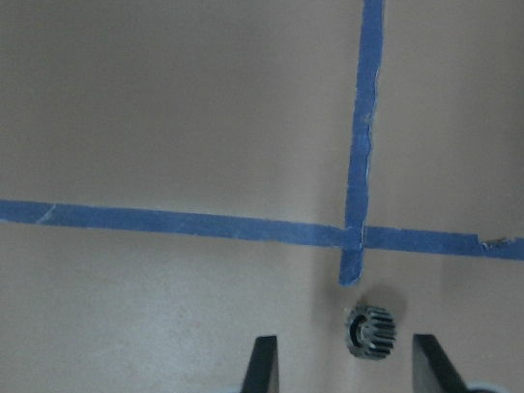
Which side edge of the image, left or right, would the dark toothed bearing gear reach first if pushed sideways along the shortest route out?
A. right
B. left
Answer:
A.
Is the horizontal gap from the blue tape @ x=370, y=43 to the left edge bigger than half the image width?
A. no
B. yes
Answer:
B.
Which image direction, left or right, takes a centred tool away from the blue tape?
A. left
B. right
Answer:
A.
